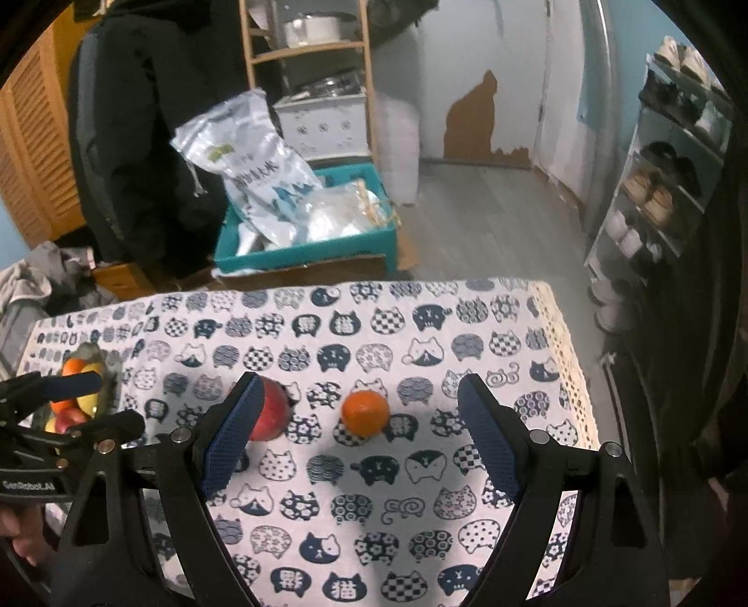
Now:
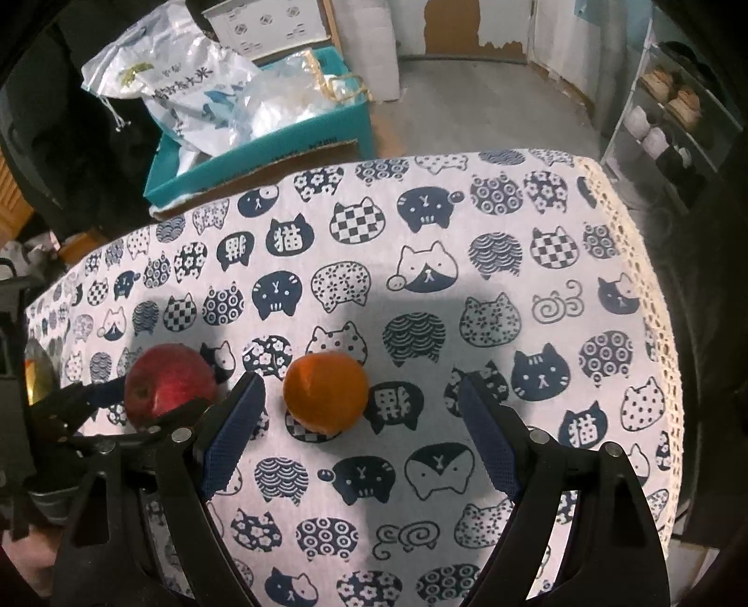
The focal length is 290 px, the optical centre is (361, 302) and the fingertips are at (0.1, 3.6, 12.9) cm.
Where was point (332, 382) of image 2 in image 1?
[369, 408]
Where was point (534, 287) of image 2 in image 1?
[488, 366]
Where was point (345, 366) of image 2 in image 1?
[378, 399]
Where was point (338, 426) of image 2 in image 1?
[367, 436]
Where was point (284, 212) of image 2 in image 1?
[342, 307]
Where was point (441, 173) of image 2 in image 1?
[440, 296]
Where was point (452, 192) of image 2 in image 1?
[445, 308]
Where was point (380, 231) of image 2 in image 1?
[401, 328]
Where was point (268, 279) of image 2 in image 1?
[329, 348]
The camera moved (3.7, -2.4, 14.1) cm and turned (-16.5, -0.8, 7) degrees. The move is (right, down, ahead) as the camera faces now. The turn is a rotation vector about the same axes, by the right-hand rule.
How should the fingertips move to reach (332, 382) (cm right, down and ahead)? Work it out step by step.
Match in image 1: (369, 408)
Lens distortion: small
With the camera's turn undone = (369, 408) rotated by (16.5, 0.8, -7) degrees = (380, 318)
Disparity in y = 318 - 382 = -64 px
Pixels from centre = 318 - 302 = 16 px
Depth = (focal length * move down - pixels from centre * move ahead) / disparity = (290 * (-2.4) - 16 * 14.1) / (-64) = (-696 - 225.6) / (-64) = -921.6 / (-64) = 14.4 cm
Right of the camera = (x - centre x) * depth / focal length = (332 - 361) * 14.4 / 290 = -1.4 cm
Down from the camera = (y - centre y) * depth / focal length = (382 - 302) * 14.4 / 290 = 4.0 cm
From the fingertips = (right, down, depth) - fingertips = (-1.4, 4.0, 14.4) - (0.1, 3.6, 12.9) = (-1.5, 0.4, 1.5) cm
Between the fingers? maybe
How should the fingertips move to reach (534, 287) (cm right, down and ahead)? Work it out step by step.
Match in image 1: (488, 366)
Lens distortion: too large to triangulate
Depth by eye ~ 17.4 cm
Right of the camera ~ 11.9 cm
Down from the camera ~ -1.0 cm
From the fingertips = (right, down, depth) - fingertips = (11.9, -1.0, 17.4) - (0.1, 3.6, 12.9) = (11.8, -4.6, 4.5) cm
Between the fingers? no
